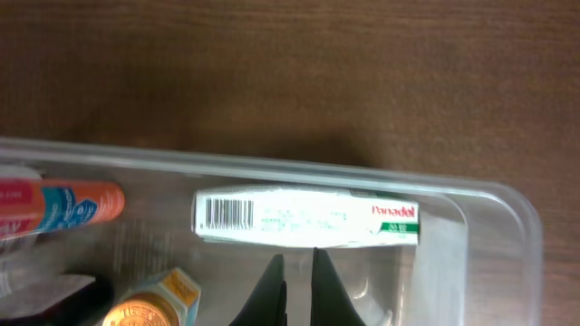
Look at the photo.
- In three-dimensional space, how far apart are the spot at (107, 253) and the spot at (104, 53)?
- approx. 6 inches
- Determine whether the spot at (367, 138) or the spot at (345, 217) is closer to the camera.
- the spot at (345, 217)
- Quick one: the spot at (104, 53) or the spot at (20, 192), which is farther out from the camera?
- the spot at (104, 53)
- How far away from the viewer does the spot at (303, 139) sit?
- approx. 8 inches
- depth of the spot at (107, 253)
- approx. 8 inches
